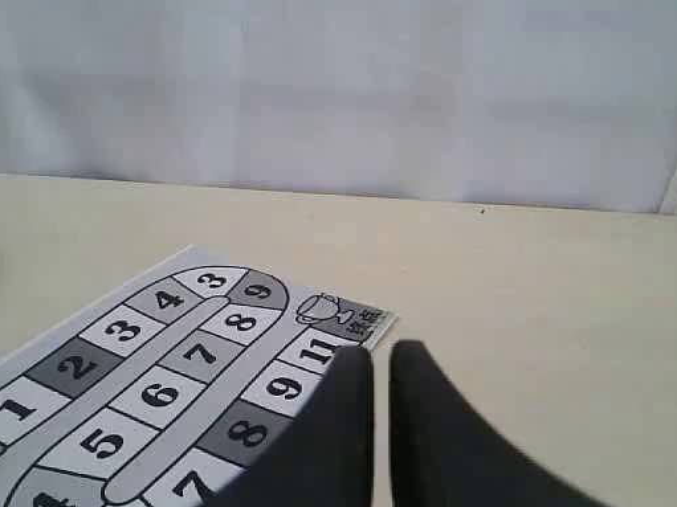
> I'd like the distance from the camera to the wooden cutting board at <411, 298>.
Not in the image
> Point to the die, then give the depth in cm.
No die in view
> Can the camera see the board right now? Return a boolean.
True
